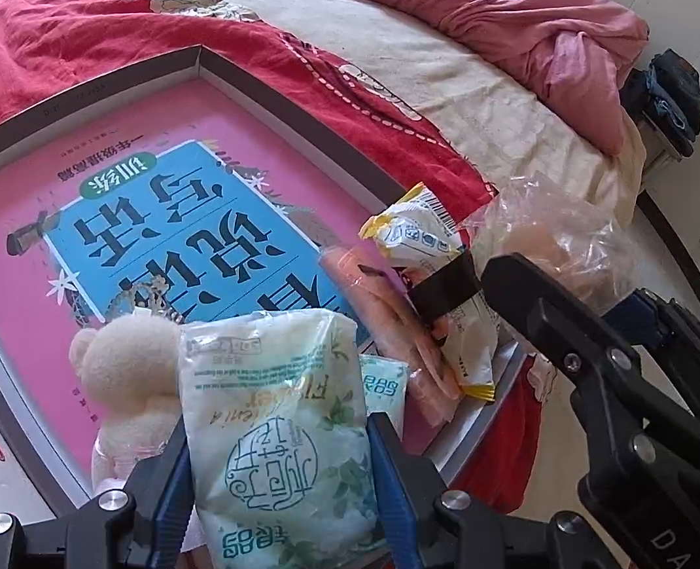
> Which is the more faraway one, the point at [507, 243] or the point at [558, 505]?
The point at [558, 505]
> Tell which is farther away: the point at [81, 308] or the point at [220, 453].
The point at [81, 308]
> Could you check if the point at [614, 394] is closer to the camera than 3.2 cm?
No
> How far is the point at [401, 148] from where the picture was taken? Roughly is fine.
29 cm
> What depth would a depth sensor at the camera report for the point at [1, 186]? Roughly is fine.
17 cm
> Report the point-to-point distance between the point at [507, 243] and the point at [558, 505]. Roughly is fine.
96 cm
